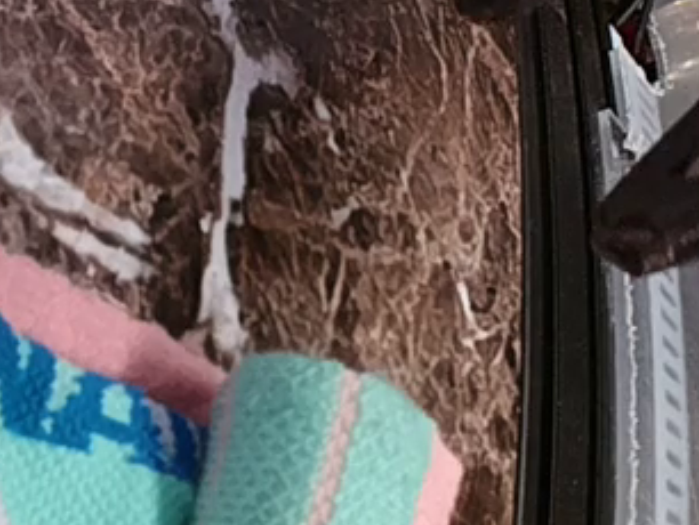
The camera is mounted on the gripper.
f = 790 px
Seen from the camera, pixel (236,112) lies further off than pixel (426,448) by about 4.5 cm.
The direct distance between pixel (531,345) and pixel (569,55) works out to 13.7 cm.
Pixel (531,345) is at a depth of 20.3 cm.
The estimated depth of pixel (65,425) from the camera is 7.6 cm.
